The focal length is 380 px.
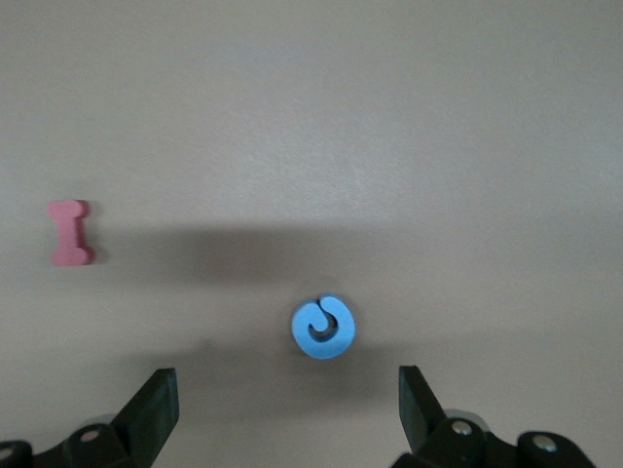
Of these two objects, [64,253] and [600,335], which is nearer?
[64,253]

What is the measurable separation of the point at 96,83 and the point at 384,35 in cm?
14.5

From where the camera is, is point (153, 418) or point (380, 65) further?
point (380, 65)

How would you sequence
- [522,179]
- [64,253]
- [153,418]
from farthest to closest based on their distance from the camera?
1. [522,179]
2. [64,253]
3. [153,418]

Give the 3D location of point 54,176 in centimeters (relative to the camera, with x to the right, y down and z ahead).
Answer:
(-12.8, -2.9, 18.4)

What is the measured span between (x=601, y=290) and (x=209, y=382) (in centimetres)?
21.8

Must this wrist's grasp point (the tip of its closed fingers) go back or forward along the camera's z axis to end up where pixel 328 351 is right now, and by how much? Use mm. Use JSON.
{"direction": "forward", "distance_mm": 27}

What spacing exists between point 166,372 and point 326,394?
0.09 meters

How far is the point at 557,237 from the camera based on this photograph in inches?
8.01

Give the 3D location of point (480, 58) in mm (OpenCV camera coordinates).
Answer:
(87, -93, 195)

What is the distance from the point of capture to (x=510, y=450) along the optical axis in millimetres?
101

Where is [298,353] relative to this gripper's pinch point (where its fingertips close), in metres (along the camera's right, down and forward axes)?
(0.003, 0.002, 0.034)

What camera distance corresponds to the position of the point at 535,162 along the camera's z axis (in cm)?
20.0

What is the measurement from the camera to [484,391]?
8.09 inches

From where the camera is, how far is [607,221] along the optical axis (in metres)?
0.20

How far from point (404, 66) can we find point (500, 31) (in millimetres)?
55

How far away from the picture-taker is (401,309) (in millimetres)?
200

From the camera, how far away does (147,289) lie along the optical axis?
0.19 meters

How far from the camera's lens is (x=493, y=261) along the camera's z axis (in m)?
0.20

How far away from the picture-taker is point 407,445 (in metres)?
0.20

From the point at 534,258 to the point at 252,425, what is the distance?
0.18m

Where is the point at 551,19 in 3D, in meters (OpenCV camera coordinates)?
(0.125, -0.113, 0.196)

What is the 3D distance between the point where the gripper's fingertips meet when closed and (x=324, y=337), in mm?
35

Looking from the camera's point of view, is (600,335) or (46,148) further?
(600,335)

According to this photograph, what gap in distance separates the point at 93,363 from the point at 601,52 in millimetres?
311

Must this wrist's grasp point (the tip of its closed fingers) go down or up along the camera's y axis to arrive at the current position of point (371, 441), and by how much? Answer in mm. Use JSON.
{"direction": "down", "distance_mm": 51}

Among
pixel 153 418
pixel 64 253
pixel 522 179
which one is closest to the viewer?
pixel 153 418
